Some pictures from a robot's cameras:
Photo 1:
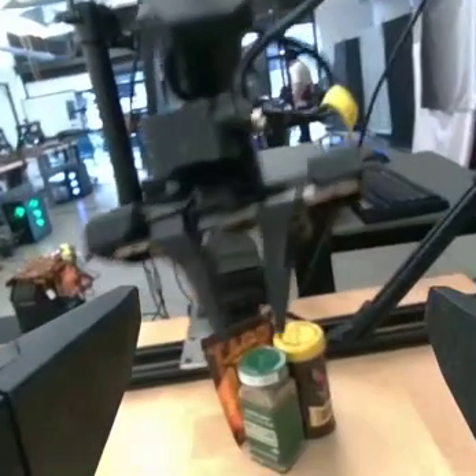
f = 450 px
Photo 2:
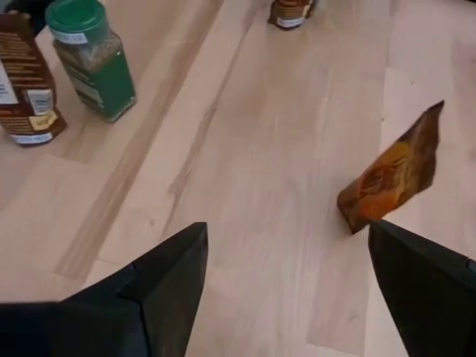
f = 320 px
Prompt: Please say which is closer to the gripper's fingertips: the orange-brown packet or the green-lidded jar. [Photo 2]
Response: The orange-brown packet.

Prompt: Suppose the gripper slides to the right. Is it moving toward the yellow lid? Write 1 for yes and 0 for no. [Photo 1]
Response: 1

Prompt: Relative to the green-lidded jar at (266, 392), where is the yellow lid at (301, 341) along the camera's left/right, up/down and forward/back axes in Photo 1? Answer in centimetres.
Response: 3.4 cm to the right, 3.7 cm up and 3.3 cm forward.

